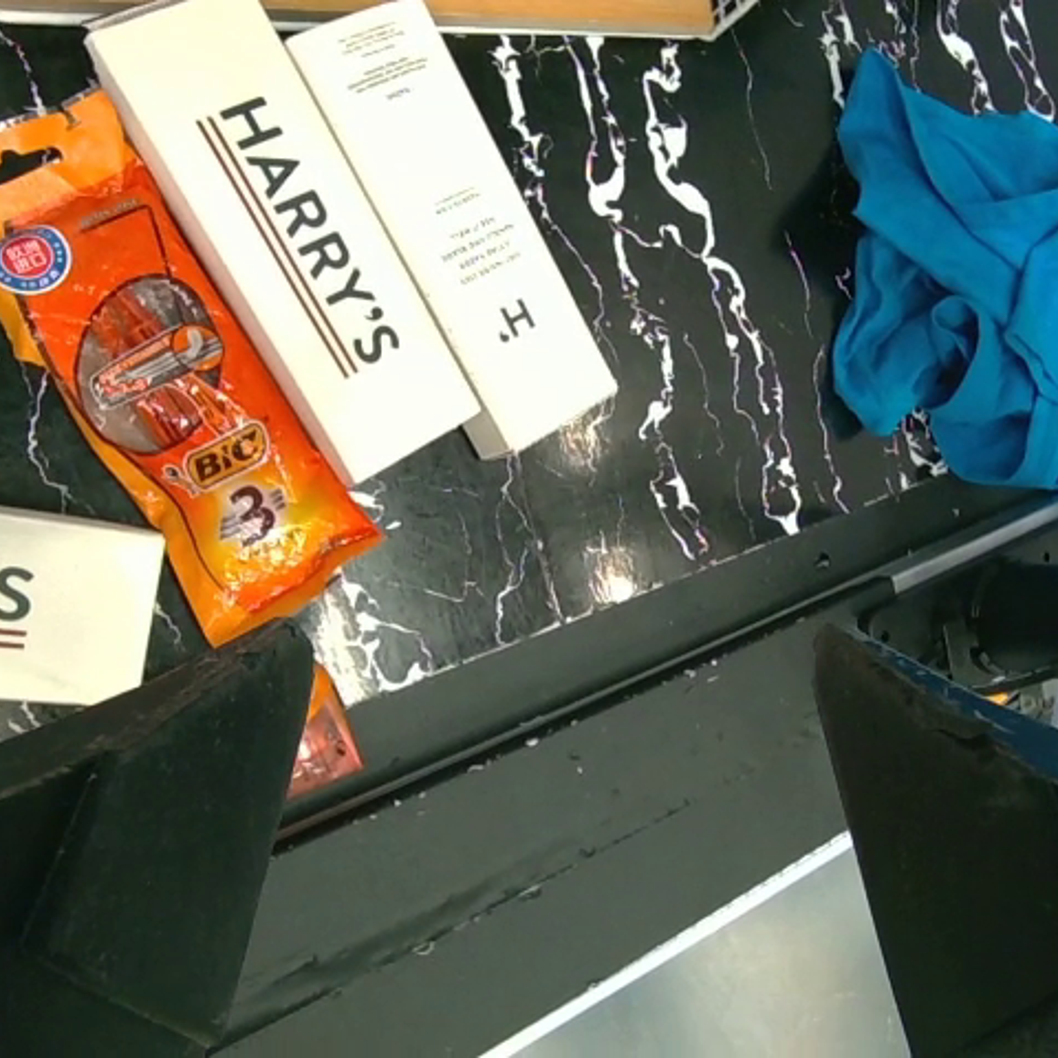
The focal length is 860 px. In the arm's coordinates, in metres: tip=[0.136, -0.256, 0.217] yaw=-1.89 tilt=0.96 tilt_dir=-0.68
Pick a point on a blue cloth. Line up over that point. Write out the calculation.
Blue cloth: at (1023, 309)
Going straight down, the gripper lands at: (325, 587)
Gap right in the image ≈ 0.351 m
Gap up in the image ≈ 0.148 m
Image right, in the arm's axes = (cos(yaw), sin(yaw)) = (cos(-1.89), sin(-1.89)) = (-0.314, -0.949)
Image up, in the arm's axes = (-sin(yaw), cos(yaw)) = (0.949, -0.314)
Move = gap right × image right + gap up × image up = 0.351 × (-0.314, -0.949) + 0.148 × (0.949, -0.314) = (0.030, -0.380) m
New position = tip + move = (0.136, -0.256) + (0.030, -0.380) = (0.166, -0.636) m
Length of the move = √(0.030² + (-0.380)²) = 0.381 m
Lined up already (within 0.02 m)? 0.381 ≥ 0.02, so no
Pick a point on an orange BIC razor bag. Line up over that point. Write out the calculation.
Orange BIC razor bag: at (42, 214)
Going straight down, the gripper lands at: (325, 587)
Gap right in the image ≈ -0.096 m
Gap up in the image ≈ 0.123 m
Image right, in the arm's axes = (cos(yaw), sin(yaw)) = (cos(-1.89), sin(-1.89)) = (-0.314, -0.949)
Image up, in the arm's axes = (-sin(yaw), cos(yaw)) = (0.949, -0.314)
Move = gap right × image right + gap up × image up = -0.096 × (-0.314, -0.949) + 0.123 × (0.949, -0.314) = (0.147, 0.052) m
New position = tip + move = (0.136, -0.256) + (0.147, 0.052) = (0.283, -0.204) m
Length of the move = √(0.147² + 0.052²) = 0.156 m
Lined up already (within 0.02 m)? 0.156 ≥ 0.02, so no
